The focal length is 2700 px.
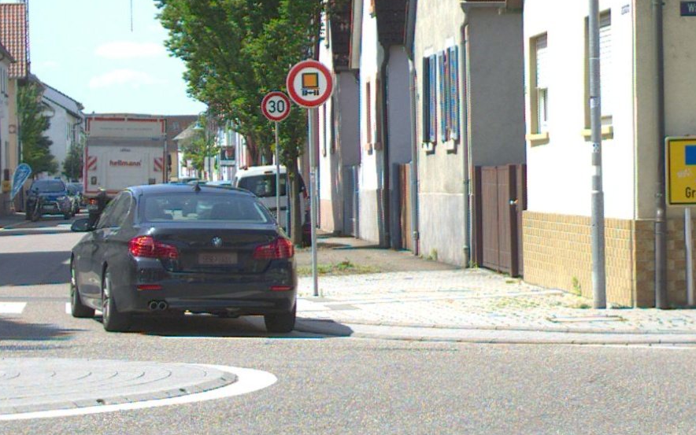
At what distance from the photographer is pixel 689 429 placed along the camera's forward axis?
1512 cm

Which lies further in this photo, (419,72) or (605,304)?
(419,72)

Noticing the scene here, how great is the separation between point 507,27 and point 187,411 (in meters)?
25.7

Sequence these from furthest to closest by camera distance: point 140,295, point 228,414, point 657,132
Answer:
point 657,132, point 140,295, point 228,414

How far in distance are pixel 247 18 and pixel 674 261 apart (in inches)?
1143

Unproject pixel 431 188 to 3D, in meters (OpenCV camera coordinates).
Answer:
(1.61, -0.56, 52.51)

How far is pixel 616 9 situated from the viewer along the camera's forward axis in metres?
27.7

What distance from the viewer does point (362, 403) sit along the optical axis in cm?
1675

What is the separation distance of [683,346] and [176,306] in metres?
5.26

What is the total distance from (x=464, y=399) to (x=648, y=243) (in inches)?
446

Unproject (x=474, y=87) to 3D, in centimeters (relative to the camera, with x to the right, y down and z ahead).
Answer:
(207, -211, 4410)

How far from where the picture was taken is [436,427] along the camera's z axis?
15.3 metres

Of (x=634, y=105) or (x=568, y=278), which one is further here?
(x=568, y=278)

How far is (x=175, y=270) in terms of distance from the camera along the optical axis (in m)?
25.3

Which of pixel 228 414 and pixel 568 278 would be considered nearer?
pixel 228 414

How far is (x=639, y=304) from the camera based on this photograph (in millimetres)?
27783

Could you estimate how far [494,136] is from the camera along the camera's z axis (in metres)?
41.4

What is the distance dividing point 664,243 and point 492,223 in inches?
548

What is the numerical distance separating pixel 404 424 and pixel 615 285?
12491mm

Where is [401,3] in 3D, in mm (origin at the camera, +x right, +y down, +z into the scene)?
(1081, -4310, 54725)

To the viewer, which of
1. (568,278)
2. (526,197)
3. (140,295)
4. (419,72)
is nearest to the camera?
(140,295)

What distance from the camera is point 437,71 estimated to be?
1923 inches

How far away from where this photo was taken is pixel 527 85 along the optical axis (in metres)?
41.3
